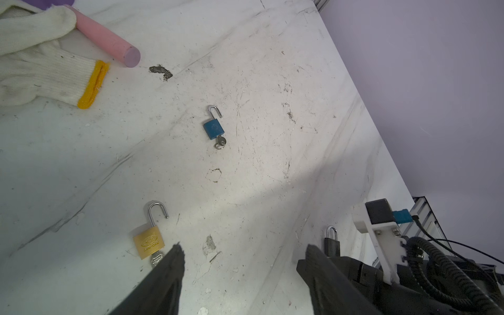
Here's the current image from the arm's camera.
If arms enter from the left and right edges of the photo and the nearer arm always does the grasp, should the left arm take the black padlock located at (331, 244)?

no

If a robot mixed up left and right and fetched what it thought was the right one of the black padlock located at (331, 244) and the blue padlock located at (212, 127) in this image, which would it bring, the blue padlock located at (212, 127) or the black padlock located at (331, 244)?

the blue padlock

Suppose a radar at the camera lens pinged once. Would the echo off the gold padlock located at (149, 243) arrive after the echo off the black padlock located at (331, 244)?

no

Reading the photo right to left like a line of Arabic text, do you come to the gold padlock located at (149, 243) after or before the photo's centre?

after

To nudge the gold padlock located at (149, 243) with the gripper, which way should the gripper head, left or right, from the camera's view?

left

